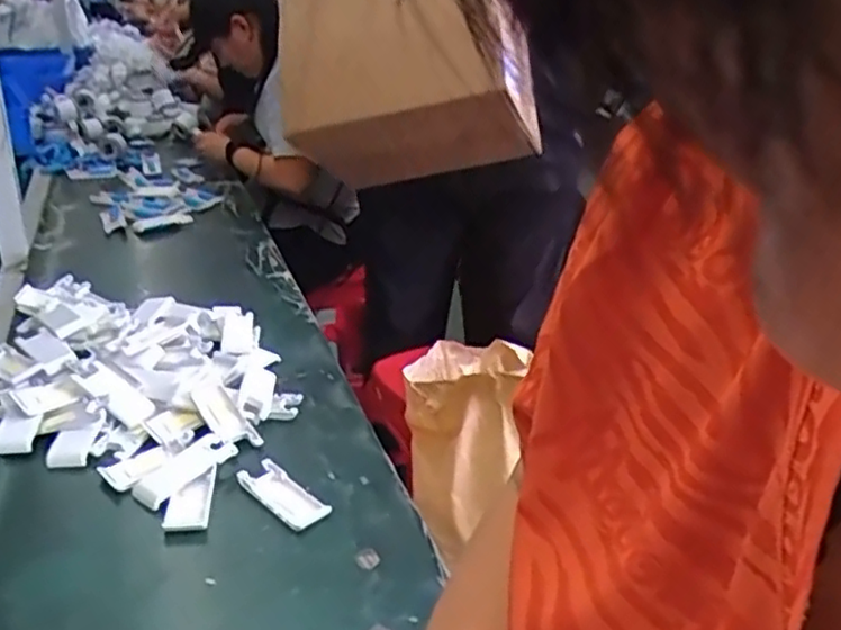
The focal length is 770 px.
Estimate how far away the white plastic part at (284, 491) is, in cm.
76.4
